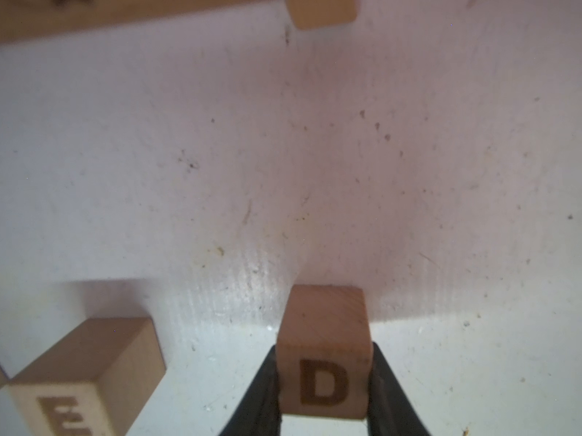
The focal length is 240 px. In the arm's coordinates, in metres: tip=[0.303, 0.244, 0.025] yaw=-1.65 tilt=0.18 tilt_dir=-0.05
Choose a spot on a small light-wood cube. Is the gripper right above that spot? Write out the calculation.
Small light-wood cube: pixel (82, 392)
Spot straight below the gripper: (329, 357)
Offset right in the image ≈ -0.083 m
Offset up in the image ≈ -0.002 m
Image right, in the arm's axes = (cos(yaw), sin(yaw)) = (cos(-1.65), sin(-1.65)) = (-0.079, -0.997)
Image up, in the arm's axes = (-sin(yaw), cos(yaw)) = (0.997, -0.079)
Move = offset right * image right + offset up * image up = -0.083 * (-0.079, -0.997) + (-0.002) * (0.997, -0.079) = (0.005, 0.083) m
Goal = tip + move = (0.303, 0.244) + (0.005, 0.083) = (0.308, 0.327) m
Length of the move = sqrt(0.005^2 + 0.083^2) = 0.083 m
Lined up (within 0.02 m)? 0.083 >= 0.02, so no
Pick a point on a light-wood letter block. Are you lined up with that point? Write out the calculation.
Light-wood letter block: pixel (312, 14)
Spot straight below the gripper: (329, 357)
Offset right in the image ≈ -0.005 m
Offset up in the image ≈ 0.107 m
Image right, in the arm's axes = (cos(yaw), sin(yaw)) = (cos(-1.65), sin(-1.65)) = (-0.079, -0.997)
Image up, in the arm's axes = (-sin(yaw), cos(yaw)) = (0.997, -0.079)
Move = offset right * image right + offset up * image up = -0.005 * (-0.079, -0.997) + 0.107 * (0.997, -0.079) = (0.107, -0.003) m
Goal = tip + move = (0.303, 0.244) + (0.107, -0.003) = (0.410, 0.241) m
Length of the move = sqrt(0.107^2 + (-0.003)^2) = 0.107 m
Lined up (within 0.02 m)? 0.107 >= 0.02, so no
